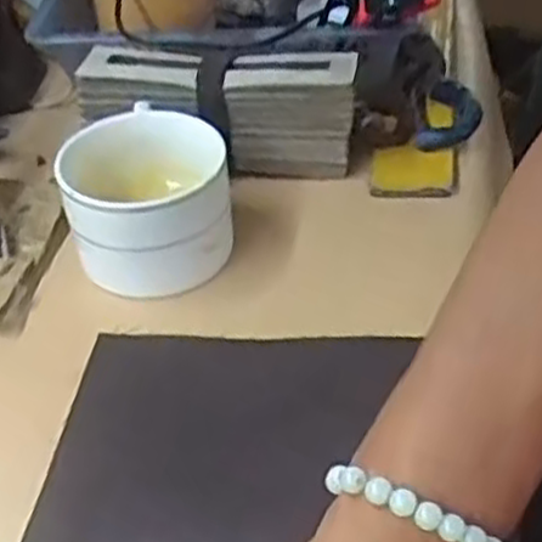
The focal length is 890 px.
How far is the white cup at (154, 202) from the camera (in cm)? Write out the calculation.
Edges: (141, 103), (141, 300)
Real span ≈ 10.4 cm
Span in pixels = 300 - 103 = 197 px
Depth = focal length × real span / span in pixels = 890 × 10.4 / 197 = 47.0 cm
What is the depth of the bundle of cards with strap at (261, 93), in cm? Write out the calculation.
Edges: (78, 106), (355, 115)
Real span ≈ 16.3 cm
Span in pixels = √((355 - 78)² + (115 - 106)²) = 277 px
Depth = focal length × real span / span in pixels = 890 × 16.3 / 277 = 52.4 cm
